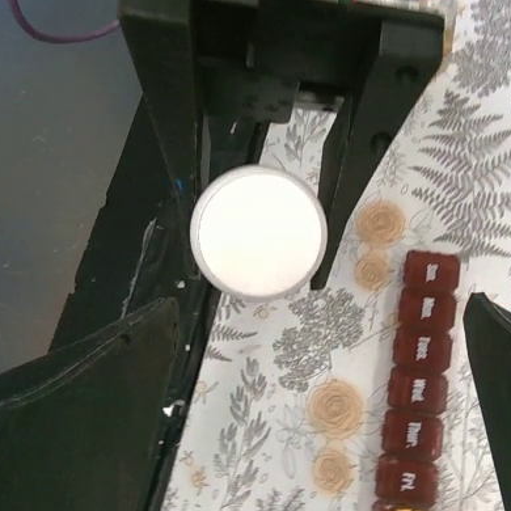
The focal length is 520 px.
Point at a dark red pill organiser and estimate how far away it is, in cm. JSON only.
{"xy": [418, 387], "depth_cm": 34.7}
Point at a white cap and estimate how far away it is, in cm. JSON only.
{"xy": [257, 227], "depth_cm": 16.1}
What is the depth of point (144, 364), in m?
0.123
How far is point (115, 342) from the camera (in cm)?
10.8
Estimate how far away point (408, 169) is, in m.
0.427
